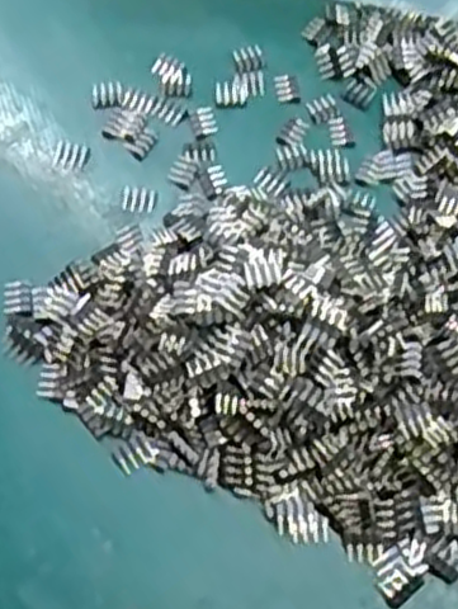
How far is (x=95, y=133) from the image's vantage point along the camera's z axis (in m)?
0.28

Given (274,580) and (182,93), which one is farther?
(182,93)

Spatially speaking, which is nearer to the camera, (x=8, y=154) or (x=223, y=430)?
(x=223, y=430)

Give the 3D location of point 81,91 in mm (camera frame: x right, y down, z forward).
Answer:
(-47, -68, 280)

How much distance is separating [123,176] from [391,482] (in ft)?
0.39

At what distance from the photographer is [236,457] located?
23.5 cm

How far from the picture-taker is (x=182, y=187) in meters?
0.27

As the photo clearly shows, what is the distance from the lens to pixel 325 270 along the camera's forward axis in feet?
0.80

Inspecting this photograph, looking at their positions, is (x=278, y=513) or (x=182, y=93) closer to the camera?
(x=278, y=513)

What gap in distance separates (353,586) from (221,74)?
0.518ft

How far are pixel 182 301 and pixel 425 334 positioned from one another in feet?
0.22

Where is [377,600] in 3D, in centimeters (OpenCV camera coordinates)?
(3.7, 7.3, 22.9)

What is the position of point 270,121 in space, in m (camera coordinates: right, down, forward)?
(0.013, -0.058, 0.278)

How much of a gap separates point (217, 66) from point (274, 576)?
0.15m

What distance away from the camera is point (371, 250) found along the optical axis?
10.04 inches

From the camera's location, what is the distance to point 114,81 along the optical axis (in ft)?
0.92

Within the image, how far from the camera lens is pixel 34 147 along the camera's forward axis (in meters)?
0.28

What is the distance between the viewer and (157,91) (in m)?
0.28

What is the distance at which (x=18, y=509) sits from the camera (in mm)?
236
